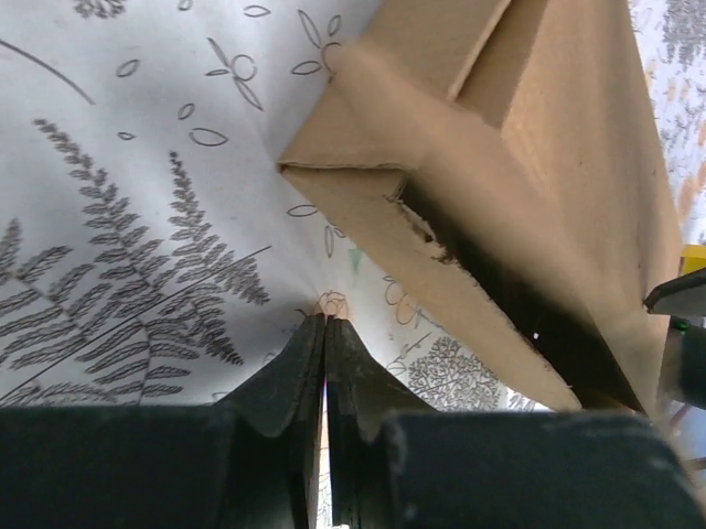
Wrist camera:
the point at <198, 109> distance from viewpoint - 0.116 m
the point at <206, 229> distance from viewpoint - 0.123 m
the point at <158, 297> distance from viewpoint - 0.117 m
the point at <311, 76> distance from viewpoint - 0.137 m
the point at <494, 115> distance from viewpoint - 0.093 m
the point at <526, 172> distance from viewpoint - 0.099 m
depth reading for the point at <258, 49> - 0.125 m
